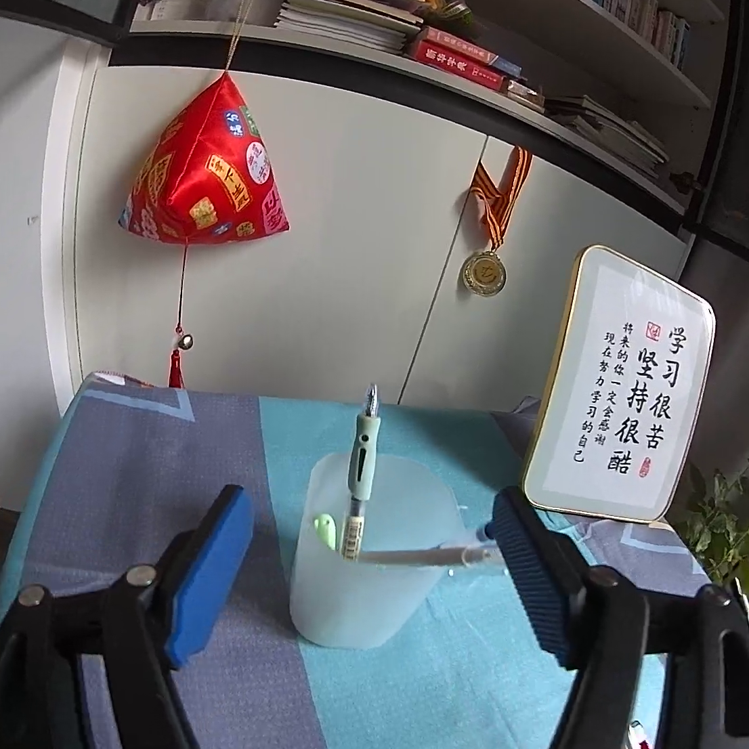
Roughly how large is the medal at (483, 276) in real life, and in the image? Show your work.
Actual size ≈ 6.8 cm
Opposite edges: (483, 250), (483, 296)
Size in pixels = 296 - 250 = 46 px
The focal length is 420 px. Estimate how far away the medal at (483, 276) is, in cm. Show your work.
Distance = focal length × actual size / size in pixels = 420 × 6.8 / 46 = 62.1 cm
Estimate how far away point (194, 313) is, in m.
0.522
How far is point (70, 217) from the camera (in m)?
0.398
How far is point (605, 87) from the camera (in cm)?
68.8
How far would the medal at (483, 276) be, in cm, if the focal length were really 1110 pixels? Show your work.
Distance = focal length × actual size / size in pixels = 1110 × 6.8 / 46 = 164.1 cm
